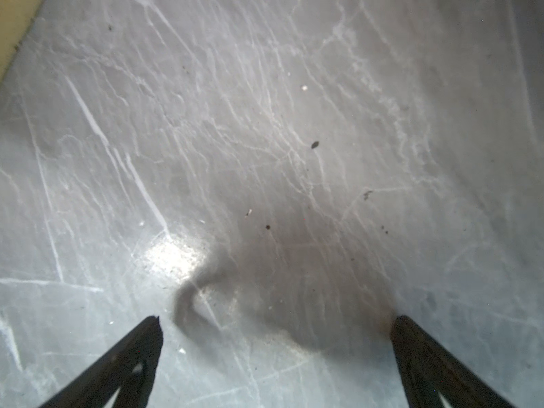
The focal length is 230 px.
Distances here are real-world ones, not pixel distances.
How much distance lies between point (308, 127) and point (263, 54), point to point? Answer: Around 33 millimetres, point to point.
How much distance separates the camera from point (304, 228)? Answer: Close to 97 millimetres.
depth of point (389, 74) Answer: That's 87 millimetres.
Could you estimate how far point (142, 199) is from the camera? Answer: Estimated at 104 millimetres.
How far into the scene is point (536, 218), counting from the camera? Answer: Somewhere near 86 millimetres.
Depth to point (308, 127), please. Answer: I'd say 92 millimetres.
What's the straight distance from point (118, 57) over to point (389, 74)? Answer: My estimate is 112 millimetres.
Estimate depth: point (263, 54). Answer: Its depth is about 91 millimetres.
